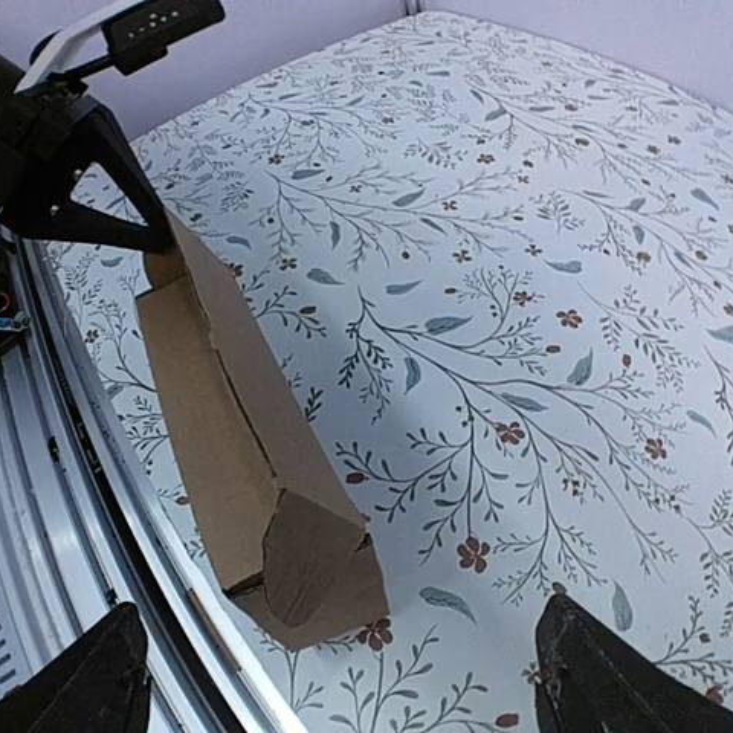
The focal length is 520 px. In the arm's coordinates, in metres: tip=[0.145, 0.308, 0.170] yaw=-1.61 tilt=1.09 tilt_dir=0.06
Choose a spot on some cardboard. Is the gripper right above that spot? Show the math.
Cardboard: at (287, 541)
Going straight down, the gripper lands at: (403, 671)
Offset right in the image: about -0.023 m
Offset up in the image: about 0.033 m
Image right, in the arm's axes = (cos(yaw), sin(yaw)) = (cos(-1.61), sin(-1.61)) = (-0.039, -0.999)
Image up, in the arm's axes = (-sin(yaw), cos(yaw)) = (0.999, -0.039)
Move = offset right * image right + offset up * image up = -0.023 * (-0.039, -0.999) + 0.033 * (0.999, -0.039) = (0.034, 0.022) m
New position = tip + move = (0.145, 0.308) + (0.034, 0.022) = (0.179, 0.330) m
Length of the move = sqrt(0.034^2 + 0.022^2) = 0.040 m
Lined up (within 0.02 m)? 0.040 >= 0.02, so no
